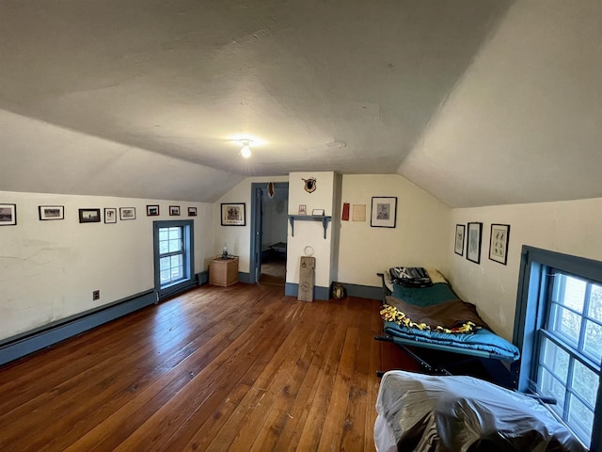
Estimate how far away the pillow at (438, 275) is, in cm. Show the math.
Edges: (425, 268), (448, 283)
Real size ≈ 42.2 cm
Apparent size = √((448 − 425)² + (283 − 268)²) = 27 px
Focal length ≈ 250 px
Distance = focal length × real size ÷ apparent size = 250 × 42.2 ÷ 27 = 390.7 cm
